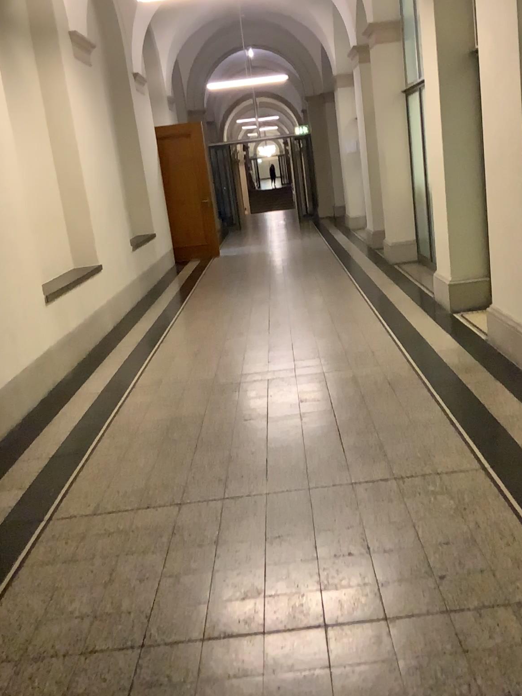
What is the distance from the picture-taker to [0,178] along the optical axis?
4844 millimetres

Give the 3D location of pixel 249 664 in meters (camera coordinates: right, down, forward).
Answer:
(-0.03, 0.97, 2.24)

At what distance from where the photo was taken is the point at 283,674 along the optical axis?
2.18 metres

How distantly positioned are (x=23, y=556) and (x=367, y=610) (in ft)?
4.89

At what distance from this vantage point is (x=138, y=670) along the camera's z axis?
228 cm

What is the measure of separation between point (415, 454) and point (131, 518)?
1394mm

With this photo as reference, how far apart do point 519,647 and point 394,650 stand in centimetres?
37

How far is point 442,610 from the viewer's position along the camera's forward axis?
236 cm

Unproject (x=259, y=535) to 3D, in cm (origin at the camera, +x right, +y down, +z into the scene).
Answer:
(0, 77, 299)

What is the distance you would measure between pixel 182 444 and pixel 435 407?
4.82 ft

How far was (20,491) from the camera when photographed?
3719 mm

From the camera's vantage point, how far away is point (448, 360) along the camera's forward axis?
4917mm

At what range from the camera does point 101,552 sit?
3011 millimetres

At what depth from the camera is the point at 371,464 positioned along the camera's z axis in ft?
11.6

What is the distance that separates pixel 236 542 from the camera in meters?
2.96

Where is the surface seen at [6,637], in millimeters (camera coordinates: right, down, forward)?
(-873, 992, 2539)
